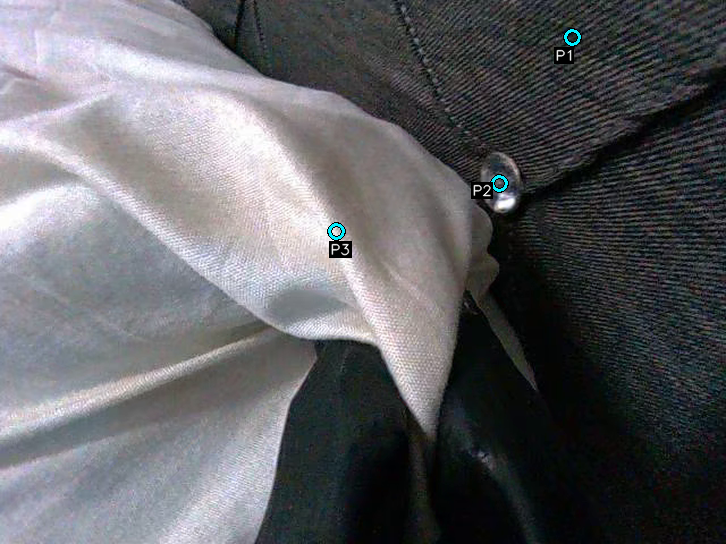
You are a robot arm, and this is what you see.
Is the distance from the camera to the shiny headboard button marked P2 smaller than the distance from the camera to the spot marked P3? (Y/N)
N
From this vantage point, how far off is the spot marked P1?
Close to 71 millimeters.
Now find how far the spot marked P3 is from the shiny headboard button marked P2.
46 millimeters or so.
